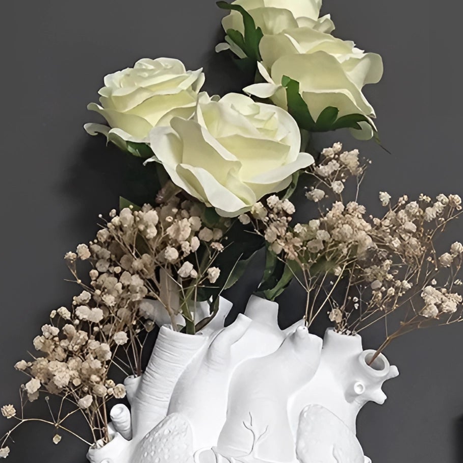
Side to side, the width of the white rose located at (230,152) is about 79 millimetres.
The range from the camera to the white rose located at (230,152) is 580 millimetres.
